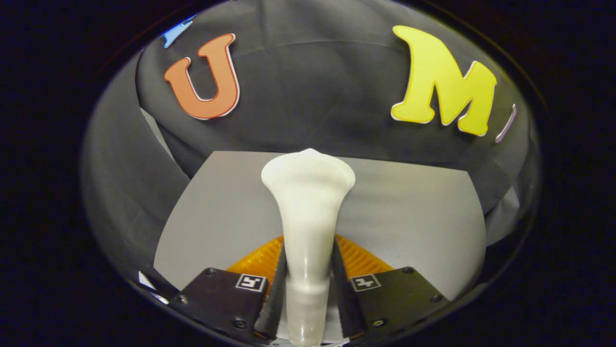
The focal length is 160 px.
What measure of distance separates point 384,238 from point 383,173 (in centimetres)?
8.7

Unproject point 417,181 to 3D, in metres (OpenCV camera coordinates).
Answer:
(0.125, 0.009, 0.155)

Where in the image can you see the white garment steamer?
(308, 212)

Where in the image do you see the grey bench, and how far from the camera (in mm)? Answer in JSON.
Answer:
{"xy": [409, 212], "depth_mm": 131}

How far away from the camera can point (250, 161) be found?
204 millimetres

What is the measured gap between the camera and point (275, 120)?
36.8 cm

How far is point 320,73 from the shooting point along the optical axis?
0.255m

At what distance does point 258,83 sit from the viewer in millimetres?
281

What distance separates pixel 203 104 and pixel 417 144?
2.043ft

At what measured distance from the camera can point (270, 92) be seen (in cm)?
30.1

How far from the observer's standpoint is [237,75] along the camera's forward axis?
0.850 ft

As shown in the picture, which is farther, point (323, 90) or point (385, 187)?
point (323, 90)

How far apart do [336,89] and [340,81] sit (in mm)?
24

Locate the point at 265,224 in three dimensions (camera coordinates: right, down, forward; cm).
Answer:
(-4.5, 5.4, 13.8)

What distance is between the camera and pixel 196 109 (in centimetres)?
33.2

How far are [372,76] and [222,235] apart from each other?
0.390 m

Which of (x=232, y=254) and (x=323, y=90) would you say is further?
(x=323, y=90)

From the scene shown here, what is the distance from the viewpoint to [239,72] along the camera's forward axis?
0.252 m

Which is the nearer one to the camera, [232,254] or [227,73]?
[232,254]
